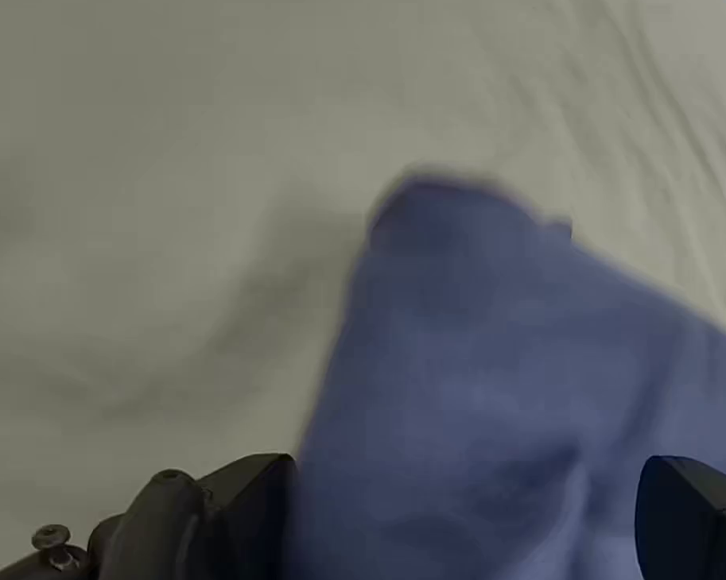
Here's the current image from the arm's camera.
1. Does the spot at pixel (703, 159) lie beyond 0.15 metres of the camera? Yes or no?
yes
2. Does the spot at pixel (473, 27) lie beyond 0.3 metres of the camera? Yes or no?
no
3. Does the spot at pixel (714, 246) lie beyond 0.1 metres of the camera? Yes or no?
yes
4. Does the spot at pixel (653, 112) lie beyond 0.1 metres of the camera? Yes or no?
yes
